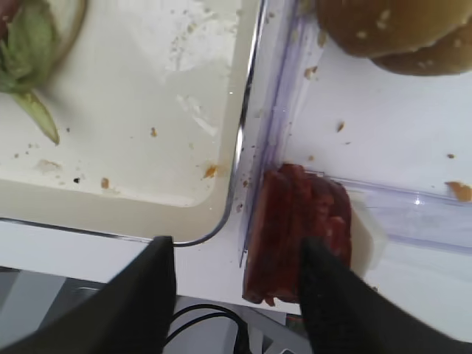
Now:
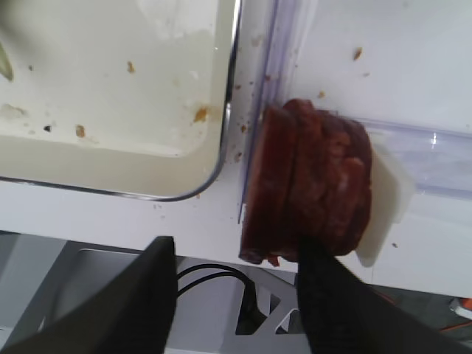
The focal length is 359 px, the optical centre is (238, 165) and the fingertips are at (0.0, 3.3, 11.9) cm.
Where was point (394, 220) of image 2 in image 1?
[369, 267]
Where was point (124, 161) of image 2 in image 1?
[141, 209]
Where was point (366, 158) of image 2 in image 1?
[346, 215]
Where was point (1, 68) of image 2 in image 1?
[50, 134]
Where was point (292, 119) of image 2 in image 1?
[288, 182]
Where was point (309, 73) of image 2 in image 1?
[301, 140]
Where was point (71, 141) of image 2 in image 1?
[95, 191]
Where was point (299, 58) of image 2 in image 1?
[292, 128]
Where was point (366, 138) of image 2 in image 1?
[347, 198]
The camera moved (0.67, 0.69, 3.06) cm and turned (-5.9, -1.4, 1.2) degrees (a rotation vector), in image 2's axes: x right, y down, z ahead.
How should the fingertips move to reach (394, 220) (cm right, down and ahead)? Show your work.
Match in image 1: (369, 267)
Lens distortion: small
With the camera's turn undone = (369, 267) rotated by (5.9, 1.4, -1.2) degrees = (378, 226)
Disparity in x = 378 - 394 = -16 px
Pixels from centre = 378 - 238 = 140 px
Depth = (focal length × move right - pixels from centre × move ahead) / disparity = (359 × 0.67 - 140 × 3.06) / (-16) = (240.53 - 428.4) / (-16) = -187.87 / (-16) = 11.7 cm
Right of the camera = (x - centre x) × depth / focal length = (394 - 238) × 11.7 / 359 = 5.1 cm
Down from the camera = (y - centre y) × depth / focal length = (220 - 165) × 11.7 / 359 = 1.8 cm
From the fingertips = (right, down, depth) - fingertips = (5.1, 1.8, 11.7) - (0.0, 3.3, 11.9) = (5.1, -1.5, -0.2) cm
Between the fingers? no
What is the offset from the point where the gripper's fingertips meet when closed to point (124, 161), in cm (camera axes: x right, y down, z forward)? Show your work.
Match in image 1: (141, 209)
Lens distortion: small
With the camera's turn undone = (141, 209) rotated by (5.9, 1.4, -1.2) degrees = (152, 174)
Disparity in x = 152 - 124 = 28 px
Pixels from centre = 152 - 238 = -86 px
Depth = (focal length × move right - pixels from centre × move ahead) / disparity = (359 × 0.67 - (-86) × 3.06) / 28 = (240.53 - (-263.16)) / 28 = 503.69 / 28 = 18.0 cm
Right of the camera = (x - centre x) × depth / focal length = (124 - 238) × 18.0 / 359 = -5.7 cm
Down from the camera = (y - centre y) × depth / focal length = (161 - 165) × 18.0 / 359 = -0.2 cm
From the fingertips = (right, down, depth) - fingertips = (-5.7, -0.2, 18.0) - (0.0, 3.3, 11.9) = (-5.7, -3.5, 6.1) cm
Between the fingers? no
